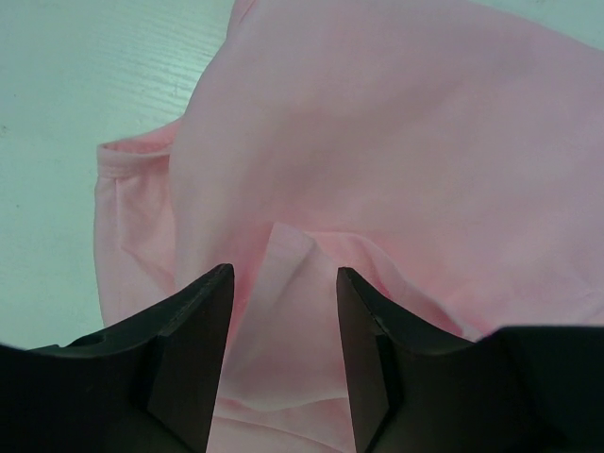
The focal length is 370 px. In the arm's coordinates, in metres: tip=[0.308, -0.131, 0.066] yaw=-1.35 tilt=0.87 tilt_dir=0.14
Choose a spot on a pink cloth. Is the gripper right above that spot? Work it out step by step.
Pink cloth: at (410, 142)
Where the gripper would land: (281, 265)
Gap right in the picture ≈ 0.068 m
Gap up in the picture ≈ 0.064 m
Picture right, in the arm's axes = (cos(yaw), sin(yaw)) = (cos(-1.35), sin(-1.35)) = (0.219, -0.976)
Picture up, in the arm's axes = (-sin(yaw), cos(yaw)) = (0.976, 0.219)
Move = gap right · picture right + gap up · picture up = 0.068 · (0.219, -0.976) + 0.064 · (0.976, 0.219) = (0.077, -0.052) m
New position = tip + move = (0.308, -0.131) + (0.077, -0.052) = (0.385, -0.183) m
Distance to move = √(0.077² + (-0.052)²) = 0.093 m
Lined up (within 0.02 m)? 0.093 ≥ 0.02, so no
